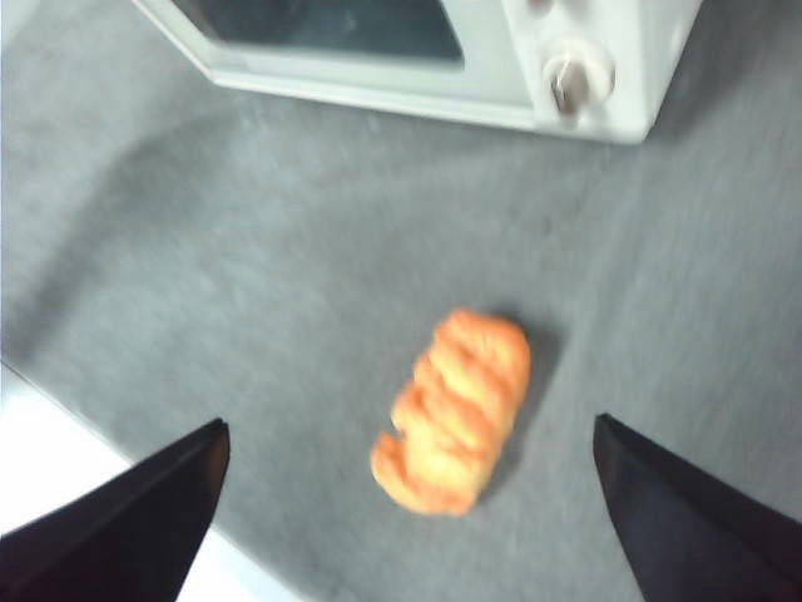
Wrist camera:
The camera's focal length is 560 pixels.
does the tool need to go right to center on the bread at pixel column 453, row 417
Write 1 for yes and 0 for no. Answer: 1
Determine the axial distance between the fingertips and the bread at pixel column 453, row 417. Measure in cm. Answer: 14.1 cm
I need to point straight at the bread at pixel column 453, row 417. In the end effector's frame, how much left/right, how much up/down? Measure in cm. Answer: 2.1 cm right, 8.7 cm down
